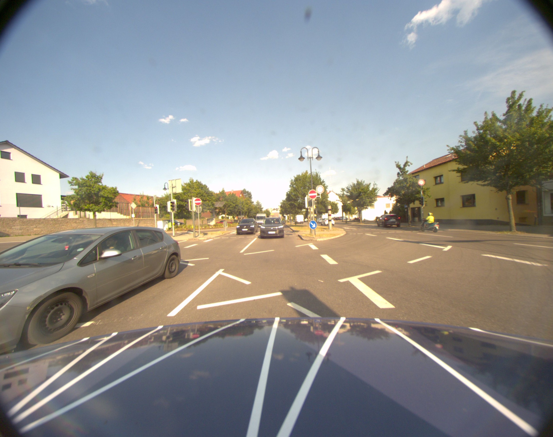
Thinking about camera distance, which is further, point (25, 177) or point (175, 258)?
point (25, 177)

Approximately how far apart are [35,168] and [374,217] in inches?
2305

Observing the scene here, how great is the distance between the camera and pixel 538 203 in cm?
1472

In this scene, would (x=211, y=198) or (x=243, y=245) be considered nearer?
(x=243, y=245)

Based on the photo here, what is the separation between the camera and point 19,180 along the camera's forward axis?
26.1m

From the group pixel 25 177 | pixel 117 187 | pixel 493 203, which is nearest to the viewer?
pixel 493 203

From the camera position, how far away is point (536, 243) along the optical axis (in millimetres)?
9629

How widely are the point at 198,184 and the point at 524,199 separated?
3870 cm

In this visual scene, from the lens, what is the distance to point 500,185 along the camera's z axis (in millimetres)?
13590

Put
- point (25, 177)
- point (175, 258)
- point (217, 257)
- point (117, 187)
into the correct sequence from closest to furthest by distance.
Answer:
point (175, 258) < point (217, 257) < point (117, 187) < point (25, 177)

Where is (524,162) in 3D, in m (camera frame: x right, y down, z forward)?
(14.58, -3.45, 11.45)

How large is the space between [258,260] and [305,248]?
362 centimetres

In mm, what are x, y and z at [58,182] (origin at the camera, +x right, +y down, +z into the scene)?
(-33541, -5788, 29694)

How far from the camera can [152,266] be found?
4.49 m

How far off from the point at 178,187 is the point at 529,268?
816 inches

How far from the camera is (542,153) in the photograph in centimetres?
1064

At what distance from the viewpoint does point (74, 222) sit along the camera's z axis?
2760 centimetres

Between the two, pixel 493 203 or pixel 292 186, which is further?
pixel 292 186

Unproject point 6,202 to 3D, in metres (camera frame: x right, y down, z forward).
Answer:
(-34.82, -2.28, 24.93)

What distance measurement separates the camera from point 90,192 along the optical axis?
19.7 meters

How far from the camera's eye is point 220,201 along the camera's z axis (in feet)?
141

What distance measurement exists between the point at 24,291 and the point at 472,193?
94.0ft

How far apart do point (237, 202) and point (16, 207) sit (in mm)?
30633
